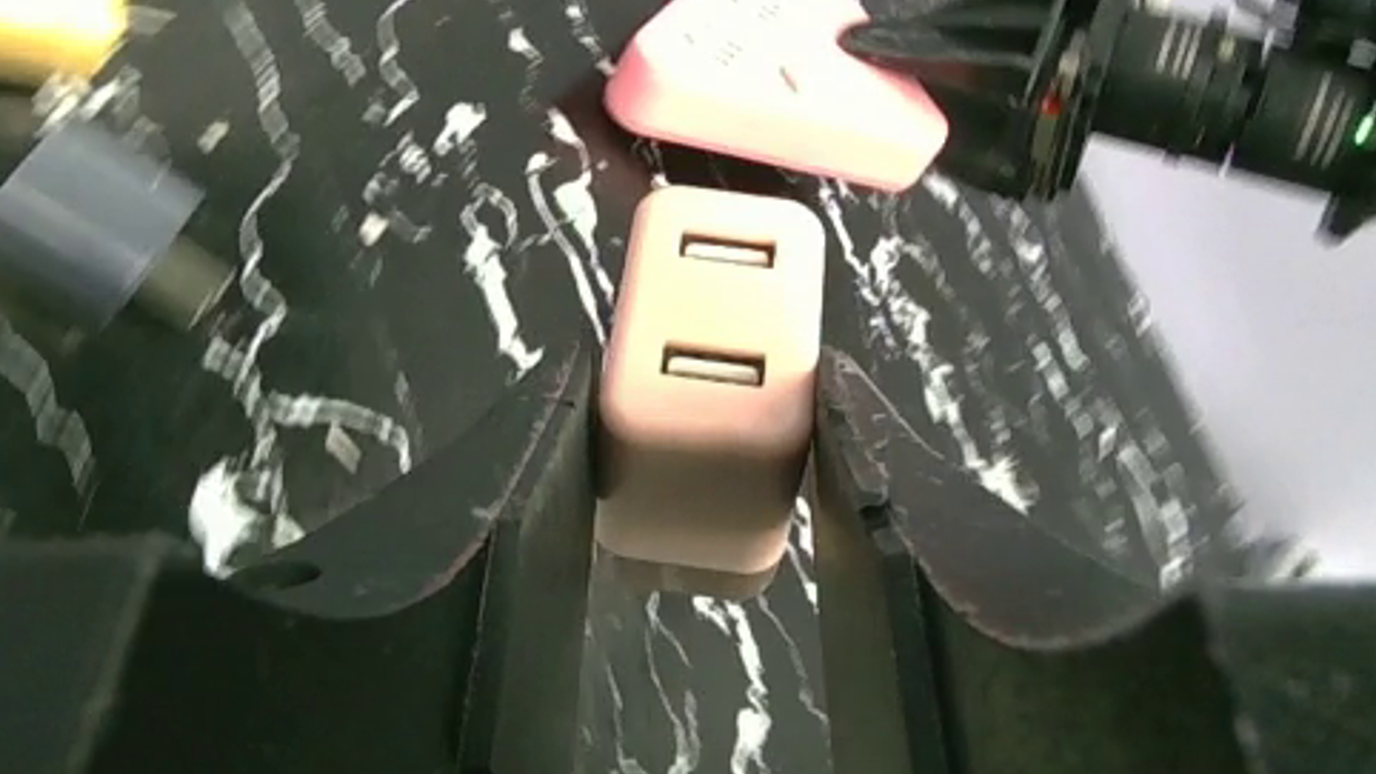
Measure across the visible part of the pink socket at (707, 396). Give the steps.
Actual size ≈ 5.6 cm
Edges: (684, 588), (733, 191)
Size in the image = √((733 - 684)² + (588 - 191)²) = 400 px
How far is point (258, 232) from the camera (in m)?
0.29
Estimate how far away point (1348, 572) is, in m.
0.69
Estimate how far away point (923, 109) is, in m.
0.45
